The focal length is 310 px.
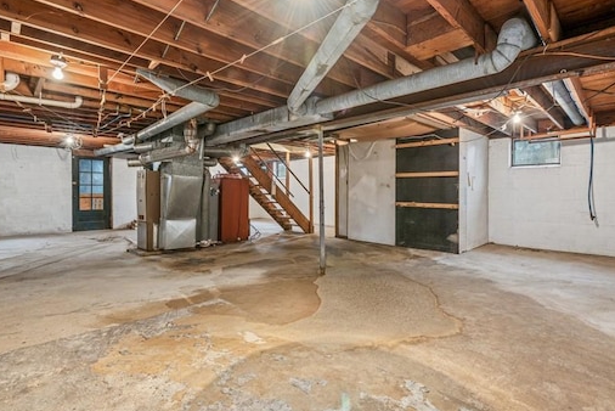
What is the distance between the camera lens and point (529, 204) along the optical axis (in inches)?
215

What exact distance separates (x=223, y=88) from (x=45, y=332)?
8.45 feet

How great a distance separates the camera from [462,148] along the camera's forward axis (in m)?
4.98

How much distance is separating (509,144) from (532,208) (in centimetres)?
124

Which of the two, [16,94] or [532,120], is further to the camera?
[532,120]

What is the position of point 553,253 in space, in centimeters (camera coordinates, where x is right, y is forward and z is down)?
(407, 506, 78)

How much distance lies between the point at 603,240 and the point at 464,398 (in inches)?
200

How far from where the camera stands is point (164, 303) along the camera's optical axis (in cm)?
292

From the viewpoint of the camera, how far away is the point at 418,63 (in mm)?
2757

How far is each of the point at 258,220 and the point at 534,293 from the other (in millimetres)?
8243

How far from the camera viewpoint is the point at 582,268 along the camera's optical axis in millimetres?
4088

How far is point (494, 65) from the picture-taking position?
1.97 m

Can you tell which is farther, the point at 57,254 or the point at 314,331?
the point at 57,254

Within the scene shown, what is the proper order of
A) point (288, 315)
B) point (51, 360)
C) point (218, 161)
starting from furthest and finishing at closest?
point (218, 161) > point (288, 315) > point (51, 360)

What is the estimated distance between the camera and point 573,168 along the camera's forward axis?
198 inches

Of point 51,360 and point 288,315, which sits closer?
point 51,360

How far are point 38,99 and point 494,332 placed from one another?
494cm

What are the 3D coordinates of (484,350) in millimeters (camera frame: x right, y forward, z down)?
(1146, 2023, 934)

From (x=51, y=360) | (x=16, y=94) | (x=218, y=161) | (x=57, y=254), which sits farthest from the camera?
(x=218, y=161)

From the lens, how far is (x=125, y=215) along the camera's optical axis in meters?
8.63

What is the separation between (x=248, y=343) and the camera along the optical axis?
2.15 m

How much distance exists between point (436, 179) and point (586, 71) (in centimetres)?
330

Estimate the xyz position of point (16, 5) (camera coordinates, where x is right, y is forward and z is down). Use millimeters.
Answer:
(-1860, 2009, -1285)
